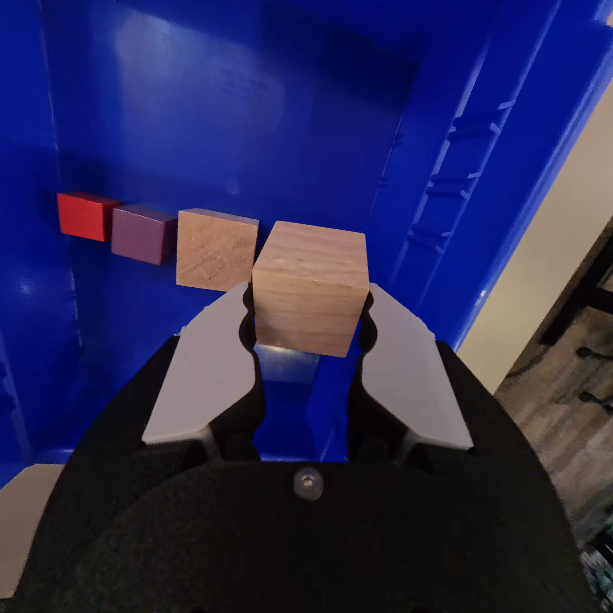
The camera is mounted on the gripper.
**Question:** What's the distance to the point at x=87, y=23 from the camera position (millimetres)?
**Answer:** 121 millimeters

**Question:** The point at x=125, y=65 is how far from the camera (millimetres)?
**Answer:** 130 millimeters

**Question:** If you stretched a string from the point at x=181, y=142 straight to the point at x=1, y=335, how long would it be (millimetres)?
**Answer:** 134 millimeters

